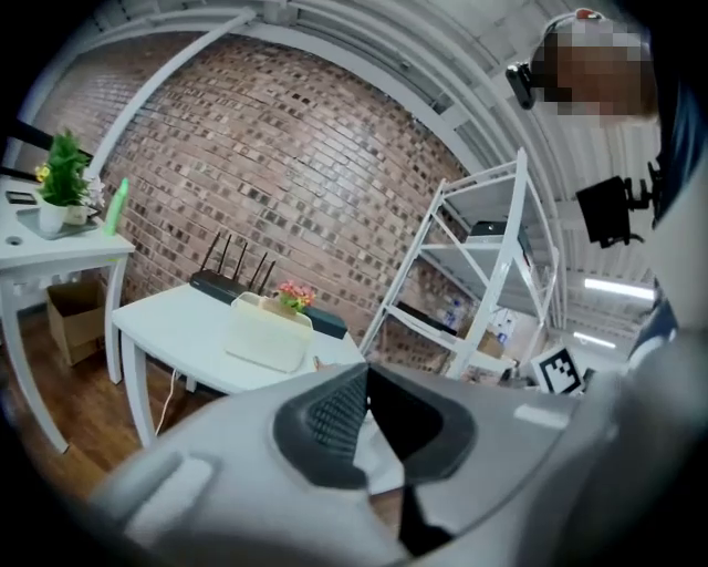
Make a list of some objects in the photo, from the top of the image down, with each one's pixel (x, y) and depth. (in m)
- green potted plant: [291, 300]; 0.598 m
- dark green box: [324, 322]; 0.764 m
- cream plastic board: [256, 334]; 0.328 m
- cardboard box: [489, 344]; 0.565 m

